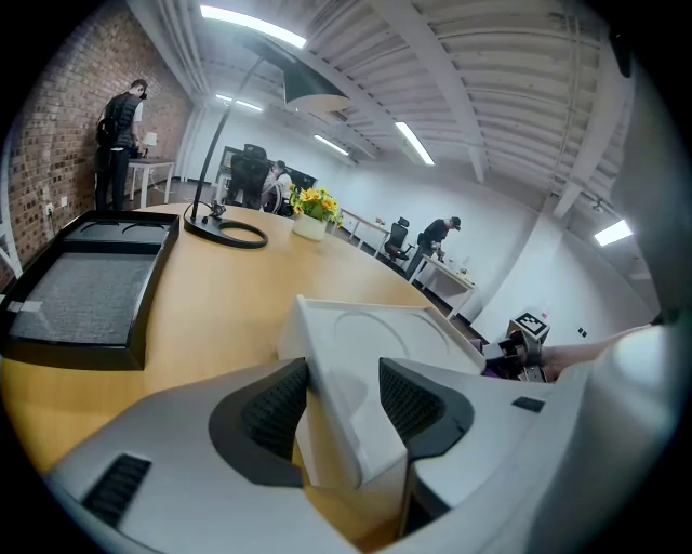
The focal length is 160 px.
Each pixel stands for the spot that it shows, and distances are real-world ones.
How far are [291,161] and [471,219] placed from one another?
16.896 feet

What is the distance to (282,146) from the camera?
403.4 cm

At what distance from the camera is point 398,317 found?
0.603 feet

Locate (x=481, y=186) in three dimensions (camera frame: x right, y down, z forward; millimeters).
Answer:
(2730, -1763, 2482)

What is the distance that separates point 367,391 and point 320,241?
57.0cm

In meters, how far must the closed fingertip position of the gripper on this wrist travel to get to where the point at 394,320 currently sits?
0.080

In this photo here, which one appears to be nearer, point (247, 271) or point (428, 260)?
point (247, 271)

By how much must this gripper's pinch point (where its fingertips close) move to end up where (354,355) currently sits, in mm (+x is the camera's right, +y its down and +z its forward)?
(-1, 11, 13)

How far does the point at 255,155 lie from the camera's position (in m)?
1.425

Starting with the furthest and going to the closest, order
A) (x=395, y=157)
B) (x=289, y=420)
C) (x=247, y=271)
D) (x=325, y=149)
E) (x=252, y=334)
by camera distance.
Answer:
(x=325, y=149) > (x=395, y=157) > (x=247, y=271) > (x=252, y=334) > (x=289, y=420)

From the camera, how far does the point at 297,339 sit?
4.95 inches

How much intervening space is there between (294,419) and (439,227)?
323.3 centimetres

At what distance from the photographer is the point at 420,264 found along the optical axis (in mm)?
2851

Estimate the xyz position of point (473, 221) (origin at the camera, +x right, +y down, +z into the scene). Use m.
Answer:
(2.520, -1.052, 2.672)

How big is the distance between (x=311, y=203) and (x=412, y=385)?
22.06 inches

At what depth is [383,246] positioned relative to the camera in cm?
409.7

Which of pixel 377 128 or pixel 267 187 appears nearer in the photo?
pixel 267 187

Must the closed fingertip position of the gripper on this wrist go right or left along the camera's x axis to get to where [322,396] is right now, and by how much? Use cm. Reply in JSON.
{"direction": "left", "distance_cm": 2.2}

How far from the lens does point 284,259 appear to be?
0.375 metres

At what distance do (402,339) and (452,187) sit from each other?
159.77 inches

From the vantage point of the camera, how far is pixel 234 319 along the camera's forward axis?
0.586 ft

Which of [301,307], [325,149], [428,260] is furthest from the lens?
[325,149]

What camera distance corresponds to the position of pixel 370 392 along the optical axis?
0.105m

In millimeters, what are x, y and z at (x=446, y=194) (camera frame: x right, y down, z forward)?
(2193, -1753, 3036)

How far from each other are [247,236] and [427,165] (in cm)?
445.3

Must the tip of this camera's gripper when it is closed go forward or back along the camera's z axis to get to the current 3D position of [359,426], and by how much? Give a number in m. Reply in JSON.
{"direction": "back", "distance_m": 0.028}

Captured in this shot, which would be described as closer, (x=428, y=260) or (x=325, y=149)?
(x=428, y=260)
